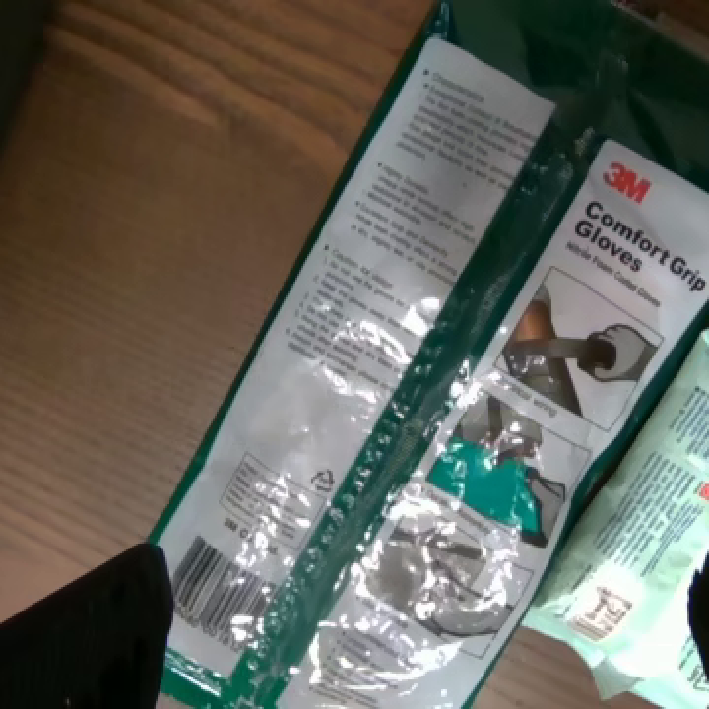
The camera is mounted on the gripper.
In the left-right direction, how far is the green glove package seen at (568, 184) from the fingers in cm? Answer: It's 4.7 cm right.
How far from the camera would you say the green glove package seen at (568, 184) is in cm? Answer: It's roughly 21.1 cm from the lens.
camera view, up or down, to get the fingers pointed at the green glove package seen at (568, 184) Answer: In the picture, up.
